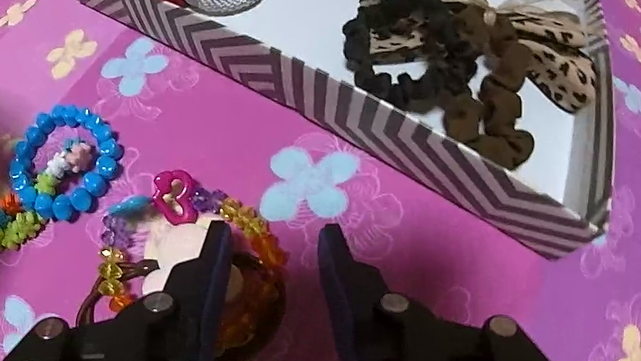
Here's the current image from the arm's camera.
Question: If the photo were flipped horizontally, which side would the pink mouse-shaped charm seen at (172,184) be on, left or right?
Answer: right

Question: Would the pink mouse-shaped charm get closer to the centre if the camera's view shifted left?
Answer: yes

